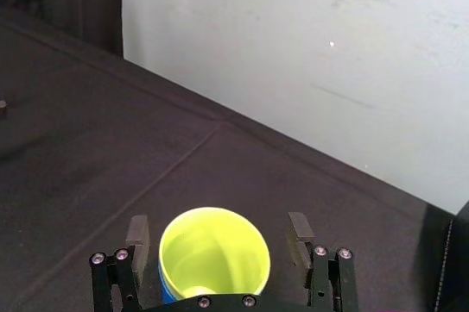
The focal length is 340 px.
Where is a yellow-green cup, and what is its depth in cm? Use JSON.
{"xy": [214, 252], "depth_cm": 22.9}
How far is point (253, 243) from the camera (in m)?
0.206
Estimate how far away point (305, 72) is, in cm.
67.1
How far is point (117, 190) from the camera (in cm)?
34.4
